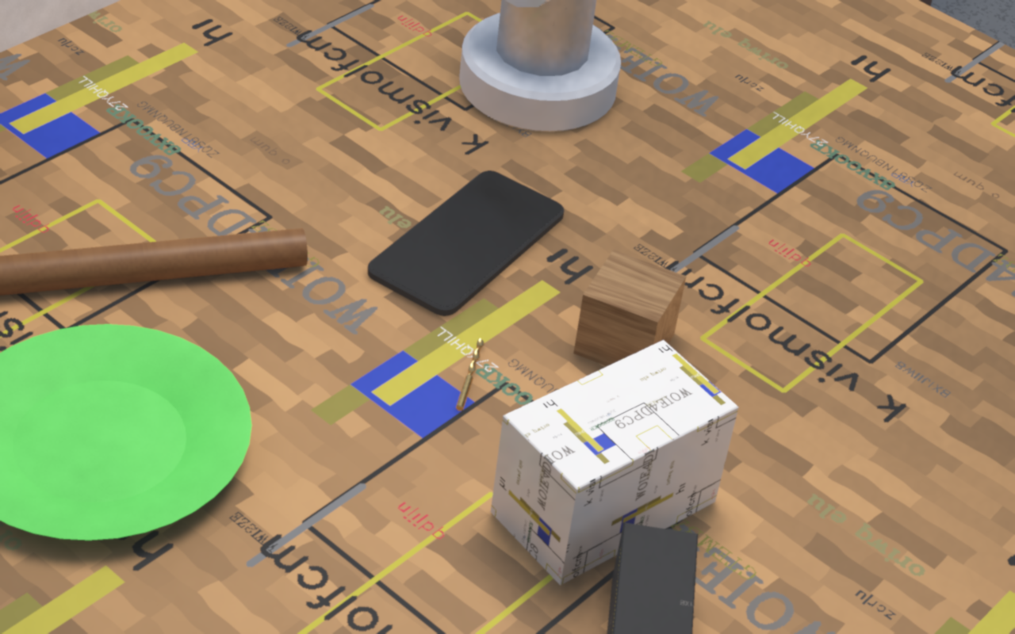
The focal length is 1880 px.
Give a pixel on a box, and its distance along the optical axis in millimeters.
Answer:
[610,458], 1027 millimeters

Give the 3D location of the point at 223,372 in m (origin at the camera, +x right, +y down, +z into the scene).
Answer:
(-0.172, 0.034, 1.141)

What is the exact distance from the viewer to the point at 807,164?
1383 mm

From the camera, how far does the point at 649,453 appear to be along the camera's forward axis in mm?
1034

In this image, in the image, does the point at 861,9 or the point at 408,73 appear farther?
the point at 861,9

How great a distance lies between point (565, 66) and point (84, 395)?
44.7 centimetres

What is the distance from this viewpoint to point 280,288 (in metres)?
1.23

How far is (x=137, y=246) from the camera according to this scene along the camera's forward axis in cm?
120.5

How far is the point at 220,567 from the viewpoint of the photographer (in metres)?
1.05

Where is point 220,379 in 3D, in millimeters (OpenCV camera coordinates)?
(-173, 38, 1138)

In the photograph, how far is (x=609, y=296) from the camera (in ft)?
3.85

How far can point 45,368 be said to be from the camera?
1.14 m

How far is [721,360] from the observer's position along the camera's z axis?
121.5 cm

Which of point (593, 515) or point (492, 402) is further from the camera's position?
point (492, 402)

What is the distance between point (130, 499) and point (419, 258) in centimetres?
27.6

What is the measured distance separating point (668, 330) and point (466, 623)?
0.864ft

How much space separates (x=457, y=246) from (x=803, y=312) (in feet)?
0.77

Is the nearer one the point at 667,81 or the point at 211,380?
the point at 211,380
